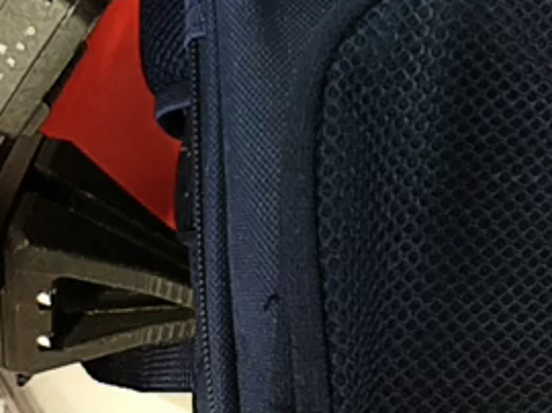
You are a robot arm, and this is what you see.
From this vantage point, how far off is the spot at pixel (x=68, y=207), in centimeters? Answer: 20.2 centimetres
From this vantage point, how far off is the spot at pixel (x=21, y=387), in centimeters? Answer: 30.2 centimetres
From this vantage point, how far off is the spot at pixel (x=442, y=272), in centimeters? Answer: 10.4 centimetres
From this vantage point, how far off is the spot at pixel (x=154, y=185), in centimeters? Answer: 27.7 centimetres
From this vantage point, how far off is the spot at pixel (x=43, y=17), in centimeters? Answer: 14.7 centimetres
From this vantage point, how far off is the spot at pixel (x=407, y=15), in centimeters? Answer: 10.6 centimetres
What depth does the camera see the spot at pixel (x=379, y=409) at, in centimeters? Answer: 10.1 centimetres
